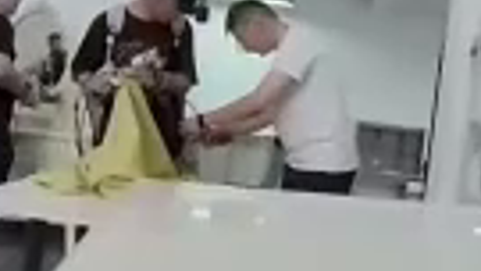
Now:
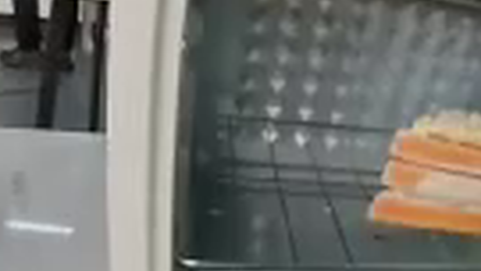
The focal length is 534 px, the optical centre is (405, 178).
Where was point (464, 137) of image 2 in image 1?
out of view
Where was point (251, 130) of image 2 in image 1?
out of view
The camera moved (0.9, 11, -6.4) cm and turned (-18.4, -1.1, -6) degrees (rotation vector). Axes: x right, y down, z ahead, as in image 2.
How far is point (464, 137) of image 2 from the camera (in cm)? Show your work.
In image 1: out of view, so can't triangulate
Estimated depth: about 32.8 cm
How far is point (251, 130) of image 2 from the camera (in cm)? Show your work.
In image 1: out of view, so can't triangulate
Estimated depth: about 47.8 cm
